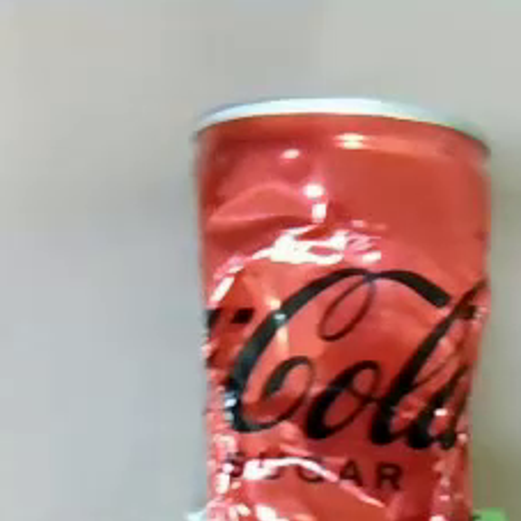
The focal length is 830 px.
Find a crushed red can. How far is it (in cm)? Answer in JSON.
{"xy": [340, 205], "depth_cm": 11.8}
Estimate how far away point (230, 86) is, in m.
0.149
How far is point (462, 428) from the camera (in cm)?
13.1
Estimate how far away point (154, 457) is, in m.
0.154
